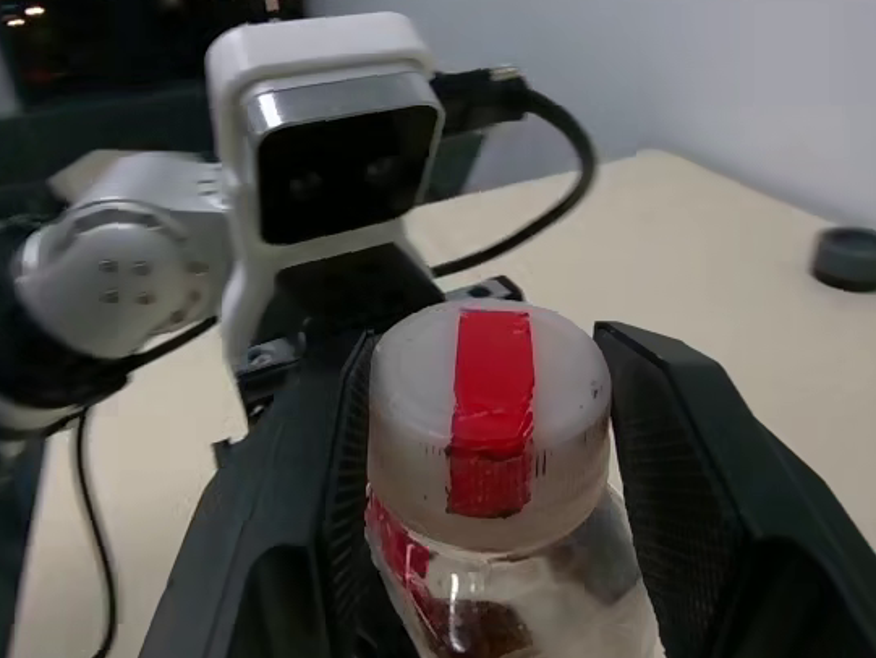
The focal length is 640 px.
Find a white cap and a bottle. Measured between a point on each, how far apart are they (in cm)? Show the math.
White cap: at (488, 436), depth ~ 8.1 cm
Bottle: at (499, 534), depth ~ 8.7 cm
Difference in the image plane ~ 1.5 cm
Depth difference = 8.7 - 8.1 = 0.6 cm
Distance = sqrt(difference in the image plane**2 + depth difference**2) = sqrt(1.5**2 + 0.6**2) = 1.6 cm
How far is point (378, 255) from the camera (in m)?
0.174
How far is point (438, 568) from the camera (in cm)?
9.8
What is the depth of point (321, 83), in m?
0.130
